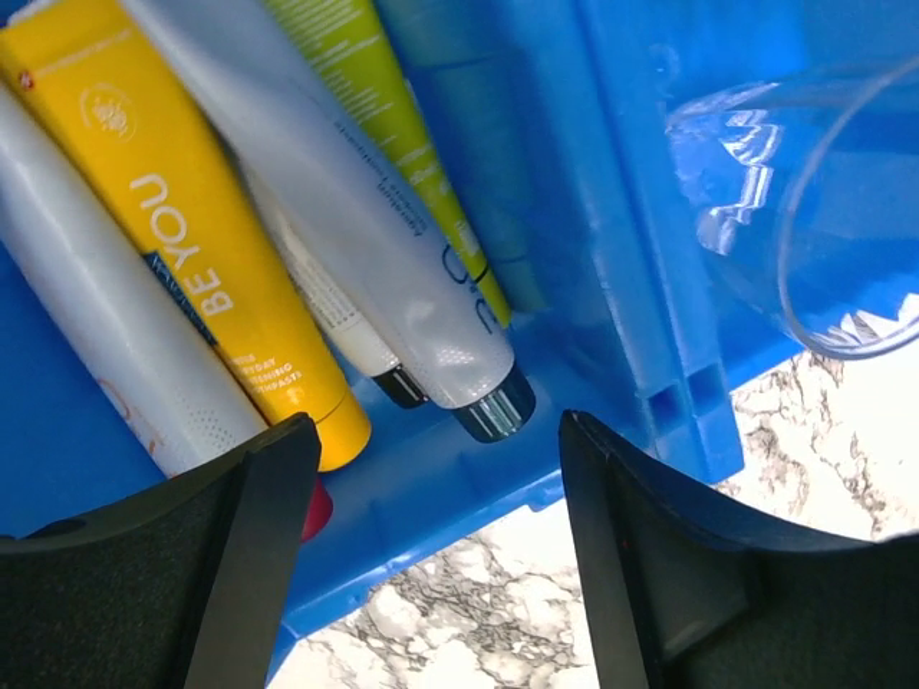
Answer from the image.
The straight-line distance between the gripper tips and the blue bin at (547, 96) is 8.4 centimeters.
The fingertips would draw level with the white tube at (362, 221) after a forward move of 3.9 centimeters.
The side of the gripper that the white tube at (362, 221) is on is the left.
